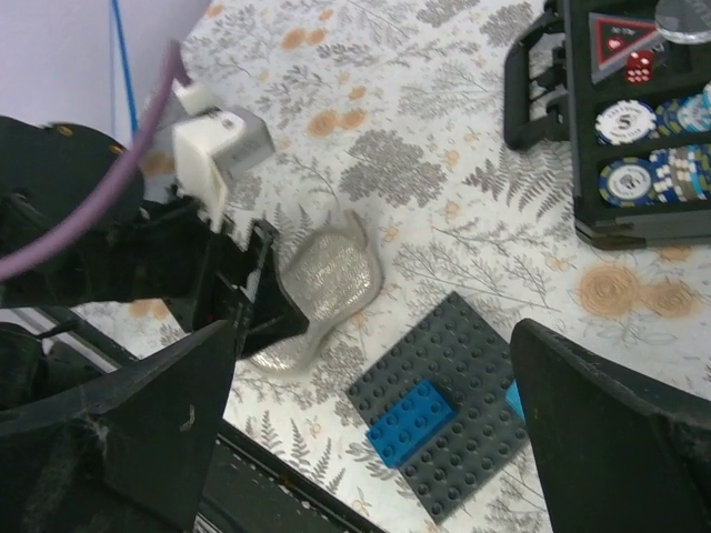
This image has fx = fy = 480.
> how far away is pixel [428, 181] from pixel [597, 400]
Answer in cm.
~39.6 centimetres
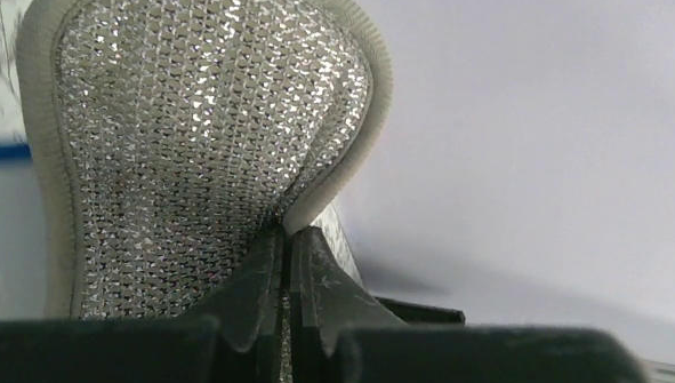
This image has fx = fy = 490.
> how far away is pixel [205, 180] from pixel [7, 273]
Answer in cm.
~16.4 centimetres
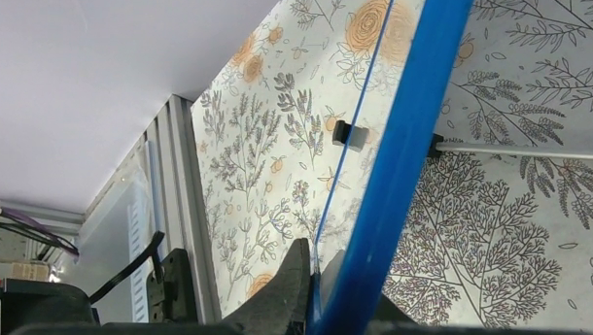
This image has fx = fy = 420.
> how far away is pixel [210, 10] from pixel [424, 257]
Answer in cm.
~35.8 centimetres
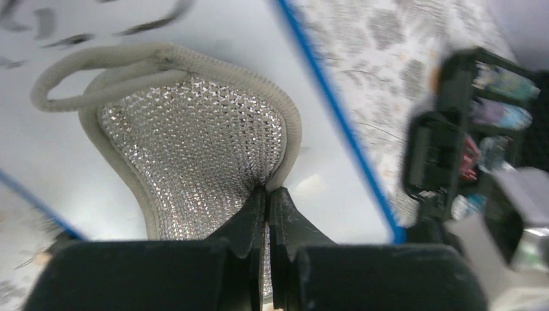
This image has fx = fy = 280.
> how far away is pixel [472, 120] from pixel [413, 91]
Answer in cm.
~9.9 centimetres
